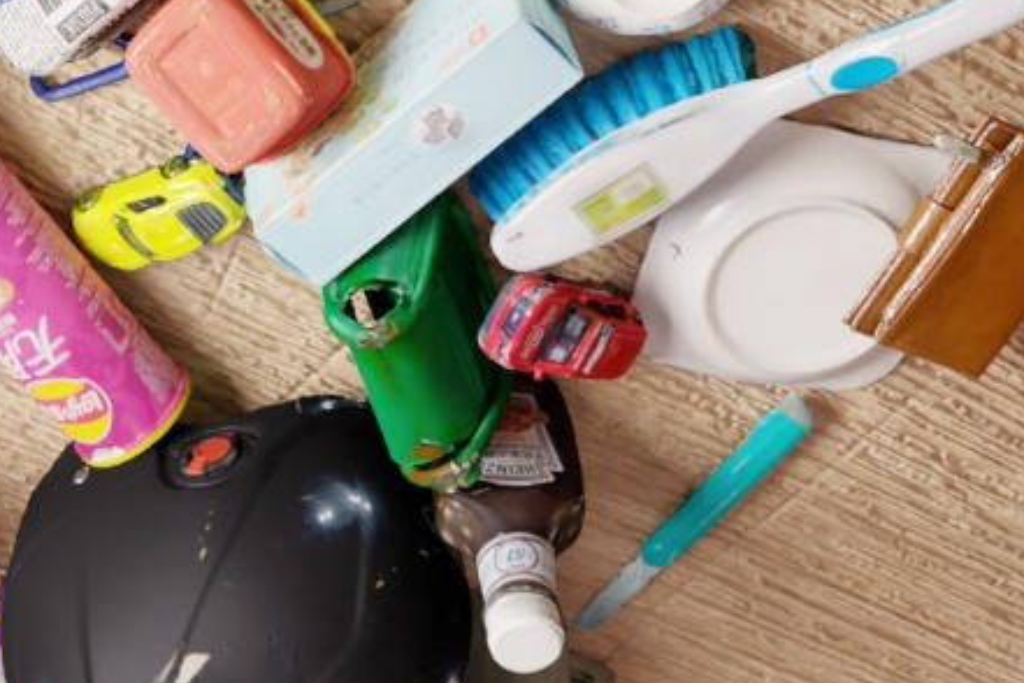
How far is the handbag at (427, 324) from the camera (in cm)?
108.3
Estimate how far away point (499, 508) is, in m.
1.083
